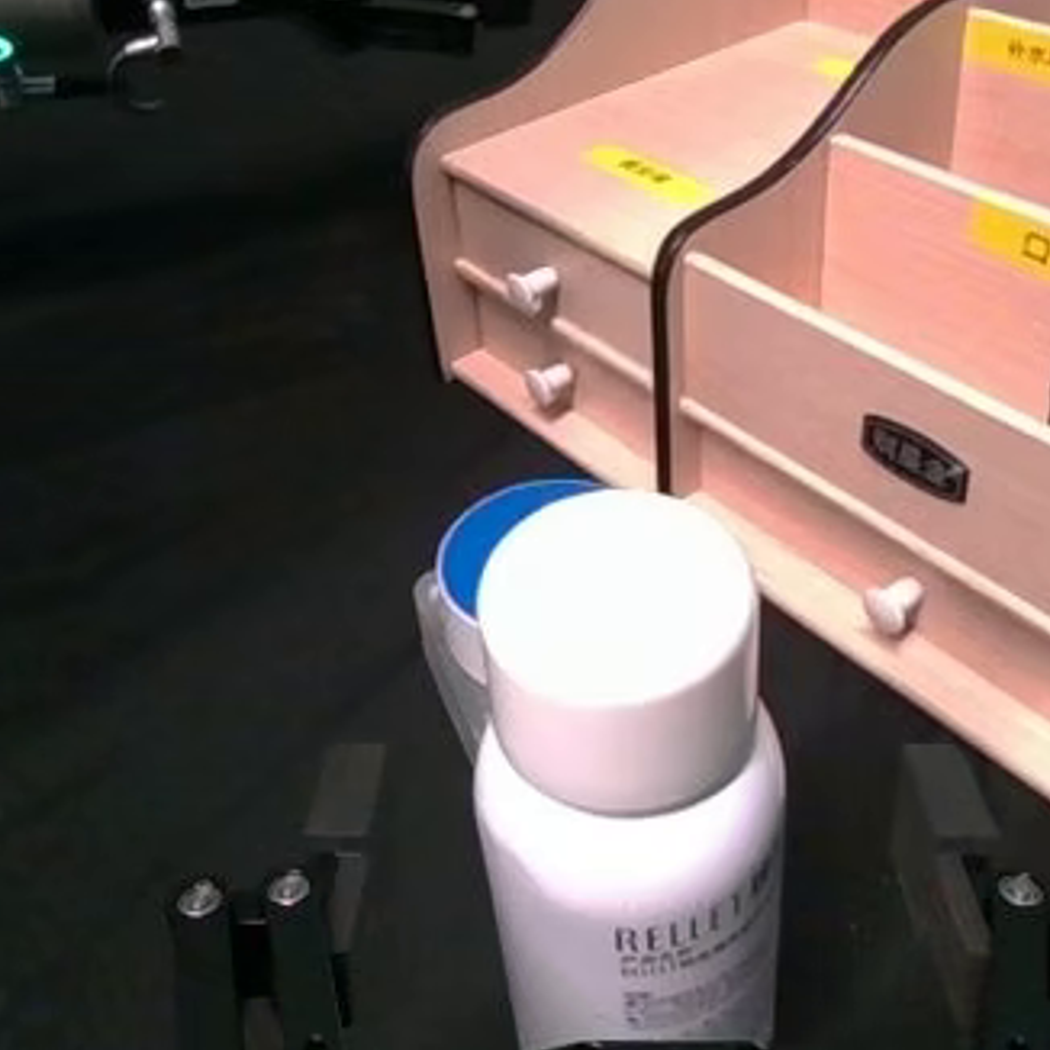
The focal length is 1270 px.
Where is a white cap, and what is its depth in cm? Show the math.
Position in the image: (616, 594)
Edge pixels: (616, 491), (616, 813)
Size in pixels = 813 - 491 = 322 px
Actual size ≈ 4.0 cm
Depth = focal length × actual size / size in pixels = 1270 × 4.0 / 322 = 15.8 cm
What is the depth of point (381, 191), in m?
0.571
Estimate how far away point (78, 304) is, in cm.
50.7
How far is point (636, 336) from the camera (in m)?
0.364
